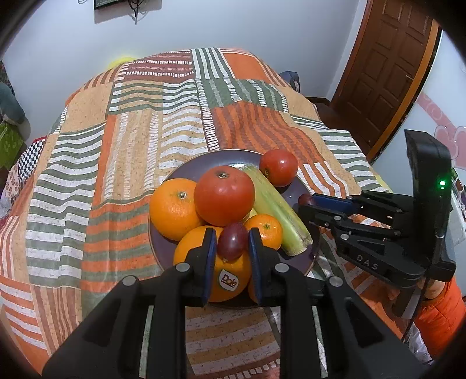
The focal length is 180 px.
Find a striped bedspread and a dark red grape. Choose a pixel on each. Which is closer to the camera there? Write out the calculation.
Striped bedspread: at (131, 140), depth ≈ 24.8 cm
Dark red grape: at (232, 240), depth ≈ 11.0 cm
Depths: 11.0 < 24.8
Closer to the camera: dark red grape
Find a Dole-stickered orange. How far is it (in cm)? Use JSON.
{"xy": [227, 277], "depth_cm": 11.6}
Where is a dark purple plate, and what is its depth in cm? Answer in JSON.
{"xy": [186, 172], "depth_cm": 21.9}
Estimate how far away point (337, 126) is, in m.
1.598
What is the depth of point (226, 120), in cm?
29.3
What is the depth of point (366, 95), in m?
1.283
